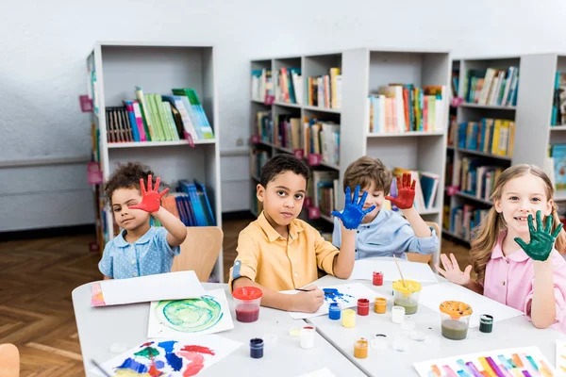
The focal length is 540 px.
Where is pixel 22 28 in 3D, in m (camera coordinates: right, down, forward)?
(-2.25, -1.38, 4.62)

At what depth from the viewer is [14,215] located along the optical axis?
16.2 feet

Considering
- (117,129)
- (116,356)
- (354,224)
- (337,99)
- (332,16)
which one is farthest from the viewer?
(332,16)

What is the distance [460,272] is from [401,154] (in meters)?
2.16

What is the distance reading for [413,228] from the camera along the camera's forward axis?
2.17 meters

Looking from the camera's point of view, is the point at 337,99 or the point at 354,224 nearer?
the point at 354,224

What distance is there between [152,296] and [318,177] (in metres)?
2.65

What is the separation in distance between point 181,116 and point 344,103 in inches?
44.3

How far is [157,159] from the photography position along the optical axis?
11.8 feet

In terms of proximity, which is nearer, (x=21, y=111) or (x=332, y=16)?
(x=21, y=111)

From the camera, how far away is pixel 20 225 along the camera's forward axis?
16.4 feet

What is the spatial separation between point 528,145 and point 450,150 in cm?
107

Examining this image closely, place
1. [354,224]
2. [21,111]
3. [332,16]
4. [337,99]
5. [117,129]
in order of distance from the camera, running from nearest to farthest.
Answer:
[354,224], [117,129], [337,99], [21,111], [332,16]

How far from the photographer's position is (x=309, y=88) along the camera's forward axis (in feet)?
14.1

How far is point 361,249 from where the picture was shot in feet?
8.16

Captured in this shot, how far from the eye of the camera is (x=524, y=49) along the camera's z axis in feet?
21.4

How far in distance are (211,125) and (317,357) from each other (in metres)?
2.41

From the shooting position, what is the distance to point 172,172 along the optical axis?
12.0 feet

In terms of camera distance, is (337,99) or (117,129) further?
(337,99)

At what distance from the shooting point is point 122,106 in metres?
3.61

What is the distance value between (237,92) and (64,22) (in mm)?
1708

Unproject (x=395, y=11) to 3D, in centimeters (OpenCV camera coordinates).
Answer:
(123, -192, 583)

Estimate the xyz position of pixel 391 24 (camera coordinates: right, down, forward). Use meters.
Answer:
(1.19, -1.79, 5.85)
